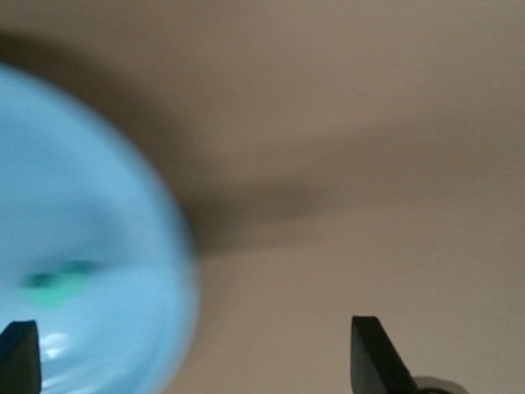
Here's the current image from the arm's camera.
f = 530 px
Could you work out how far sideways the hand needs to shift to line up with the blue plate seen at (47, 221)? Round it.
7 cm to the left.
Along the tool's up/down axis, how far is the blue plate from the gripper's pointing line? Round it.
2 cm up.
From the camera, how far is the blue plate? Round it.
22 cm.
